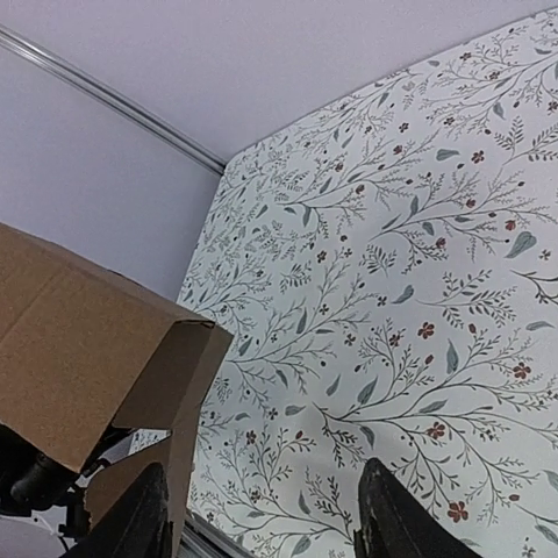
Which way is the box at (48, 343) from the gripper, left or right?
Confirmed: left.
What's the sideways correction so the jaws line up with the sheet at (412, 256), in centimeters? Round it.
Looks like 16 cm to the right.
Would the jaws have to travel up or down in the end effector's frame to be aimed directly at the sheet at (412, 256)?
You'd move down.
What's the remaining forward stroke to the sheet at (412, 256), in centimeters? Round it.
31 cm.
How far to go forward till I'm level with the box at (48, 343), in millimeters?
38 mm from the fingertips.
